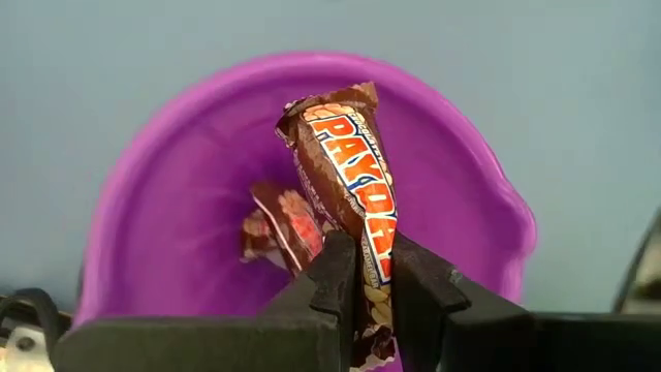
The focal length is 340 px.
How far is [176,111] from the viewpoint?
0.113 m

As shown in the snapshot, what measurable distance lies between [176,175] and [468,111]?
23.2 centimetres

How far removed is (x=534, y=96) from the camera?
283 mm

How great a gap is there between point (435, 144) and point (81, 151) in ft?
0.764

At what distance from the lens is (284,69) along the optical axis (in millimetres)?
120

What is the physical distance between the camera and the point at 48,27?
0.723ft

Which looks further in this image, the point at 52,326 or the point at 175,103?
the point at 52,326

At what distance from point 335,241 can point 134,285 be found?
8.9 centimetres

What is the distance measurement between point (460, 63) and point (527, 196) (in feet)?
0.418

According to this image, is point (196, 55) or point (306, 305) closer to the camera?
point (306, 305)

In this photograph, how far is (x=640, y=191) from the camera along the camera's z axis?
30.5cm

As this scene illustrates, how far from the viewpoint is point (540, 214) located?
0.953 feet

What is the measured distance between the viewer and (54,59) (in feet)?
0.728

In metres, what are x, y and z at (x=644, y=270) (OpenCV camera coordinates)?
(0.293, 0.076, 0.311)

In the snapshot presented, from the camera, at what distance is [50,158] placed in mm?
224

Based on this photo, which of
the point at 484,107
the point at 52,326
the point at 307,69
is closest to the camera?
the point at 307,69

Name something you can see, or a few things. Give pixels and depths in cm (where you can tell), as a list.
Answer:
- brown candy [351,176]: 9.8 cm
- purple basket [187,196]

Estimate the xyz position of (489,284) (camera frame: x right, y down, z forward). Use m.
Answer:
(0.069, 0.042, 0.147)
